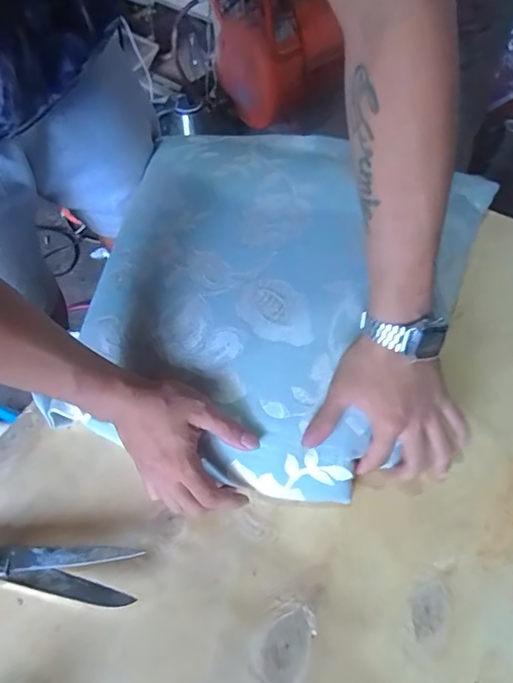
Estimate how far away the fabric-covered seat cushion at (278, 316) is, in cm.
50.0
